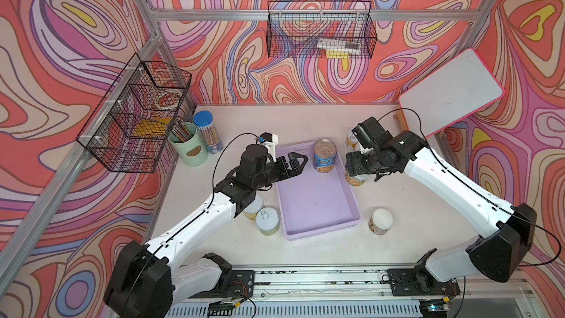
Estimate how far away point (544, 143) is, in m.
0.687
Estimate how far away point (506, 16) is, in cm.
81.7
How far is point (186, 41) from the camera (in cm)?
99.7
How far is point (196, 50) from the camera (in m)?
1.034
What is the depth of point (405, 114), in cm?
112.7
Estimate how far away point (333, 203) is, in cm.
90.7
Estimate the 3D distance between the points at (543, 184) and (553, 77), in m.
0.290
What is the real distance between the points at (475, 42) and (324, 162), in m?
0.737
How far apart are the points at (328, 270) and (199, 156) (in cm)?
61.5
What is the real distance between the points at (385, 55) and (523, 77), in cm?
46.6
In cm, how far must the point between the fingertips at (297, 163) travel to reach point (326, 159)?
15.1
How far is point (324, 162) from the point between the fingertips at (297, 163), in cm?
15.7
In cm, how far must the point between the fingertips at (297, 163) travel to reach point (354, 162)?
19.3
